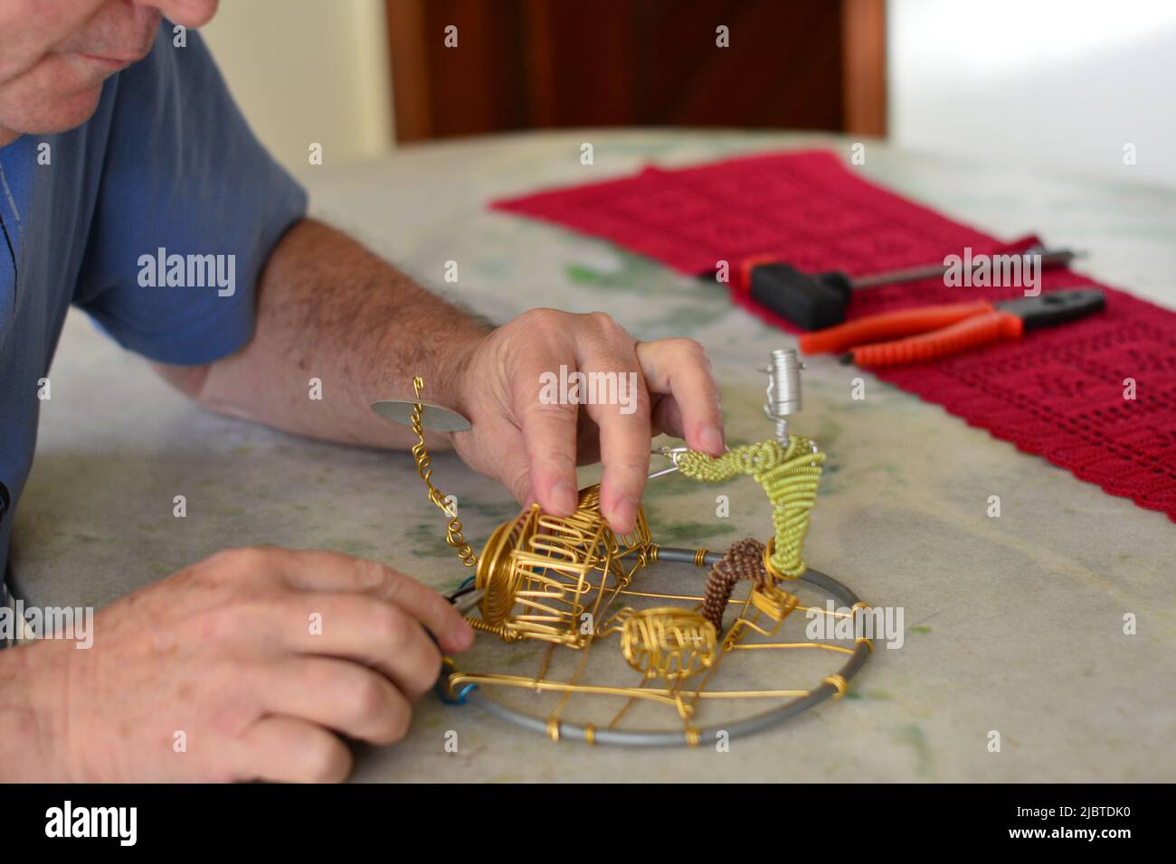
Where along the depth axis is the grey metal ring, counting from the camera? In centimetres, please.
It's 71.4 cm away.
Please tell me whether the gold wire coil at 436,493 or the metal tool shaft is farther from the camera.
The metal tool shaft lies farther out.
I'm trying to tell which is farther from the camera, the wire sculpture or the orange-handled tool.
The orange-handled tool is further.
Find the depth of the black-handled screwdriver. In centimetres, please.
108.5 cm.
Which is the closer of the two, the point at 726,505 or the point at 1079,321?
The point at 726,505.
